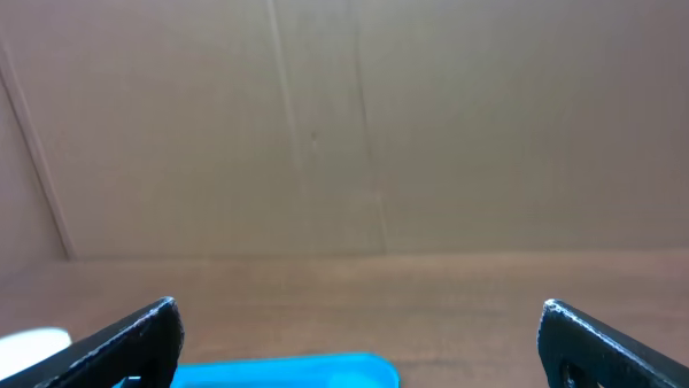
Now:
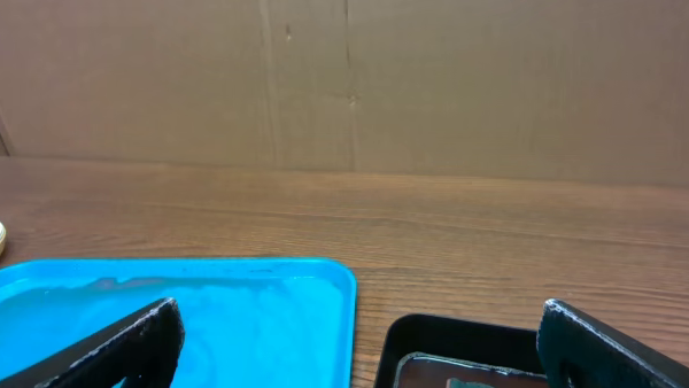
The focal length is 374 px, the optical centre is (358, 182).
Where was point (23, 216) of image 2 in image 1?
[83, 323]
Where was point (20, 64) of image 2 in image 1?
[82, 179]
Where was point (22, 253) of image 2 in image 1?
hidden
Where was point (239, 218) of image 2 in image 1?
[280, 314]
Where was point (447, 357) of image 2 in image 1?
out of view
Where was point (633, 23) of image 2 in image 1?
[632, 99]
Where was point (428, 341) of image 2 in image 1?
out of view
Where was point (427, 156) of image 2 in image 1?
[455, 235]
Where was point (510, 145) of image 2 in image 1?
[534, 218]
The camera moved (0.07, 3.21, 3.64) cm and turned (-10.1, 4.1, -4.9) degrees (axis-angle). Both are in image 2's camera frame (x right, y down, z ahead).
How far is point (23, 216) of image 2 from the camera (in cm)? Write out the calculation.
Same point in image 1: (83, 323)
Lens distortion: small
Without the rotation = (83, 323) rotated by (10.1, -4.1, 4.9) degrees = (45, 233)
Shift in x = 45 - 23 = 22 px
Pixels from centre = 45 - 358 = -313 px
Depth = (focal length * move right - pixels from centre * move ahead) / shift = (374 * 0.07 - (-313) * 3.64) / 22 = (26.18 - (-1139.32)) / 22 = 1165.5 / 22 = 53.0 cm
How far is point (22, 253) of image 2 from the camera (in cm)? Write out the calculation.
Same point in image 1: hidden, so can't triangulate
Estimated depth: about 44.6 cm
